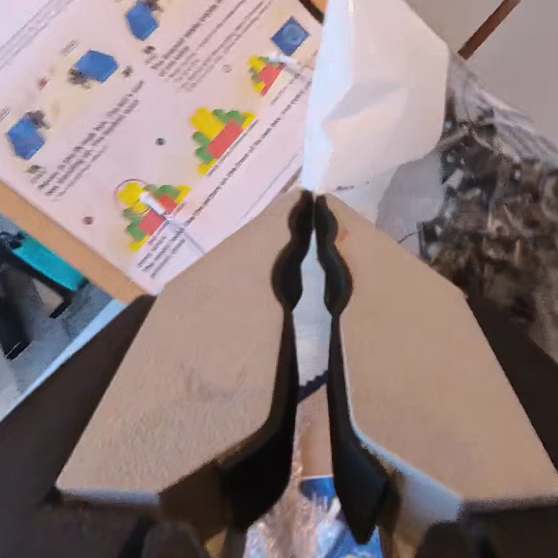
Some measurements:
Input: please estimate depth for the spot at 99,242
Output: approximately 44.3 cm
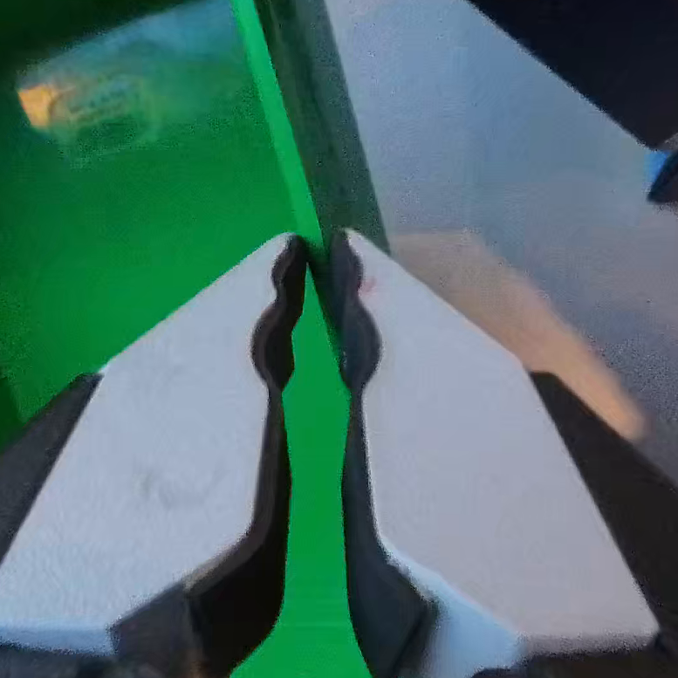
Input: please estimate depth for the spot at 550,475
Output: approximately 8.2 cm
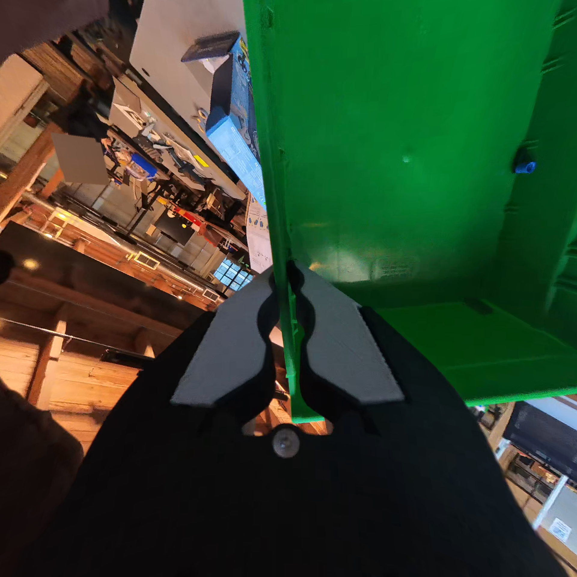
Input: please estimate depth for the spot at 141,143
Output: approximately 135.8 cm
